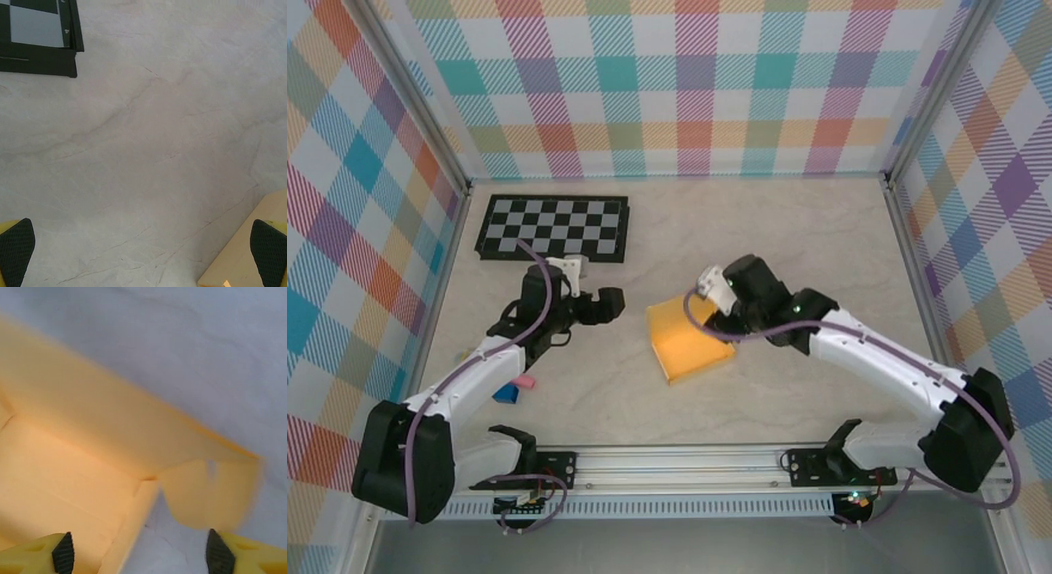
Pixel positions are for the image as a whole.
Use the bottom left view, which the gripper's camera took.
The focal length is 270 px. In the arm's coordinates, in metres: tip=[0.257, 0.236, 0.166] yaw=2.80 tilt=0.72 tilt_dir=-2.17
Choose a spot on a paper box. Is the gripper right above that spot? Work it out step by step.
Paper box: pixel (58, 479)
Spot straight below the gripper: (102, 523)
Gap right in the image ≈ -0.041 m
Gap up in the image ≈ 0.040 m
Image right, in the arm's axes = (cos(yaw), sin(yaw)) = (cos(2.80), sin(2.80)) = (-0.942, 0.335)
Image up, in the arm's axes = (-sin(yaw), cos(yaw)) = (-0.335, -0.942)
Move = gap right * image right + gap up * image up = -0.041 * (-0.942, 0.335) + 0.040 * (-0.335, -0.942) = (0.025, -0.051) m
Goal = tip + move = (0.257, 0.236) + (0.025, -0.051) = (0.282, 0.185) m
Length of the move = sqrt(0.025^2 + (-0.051)^2) = 0.057 m
Lined up (within 0.02 m)? 0.057 >= 0.02, so no
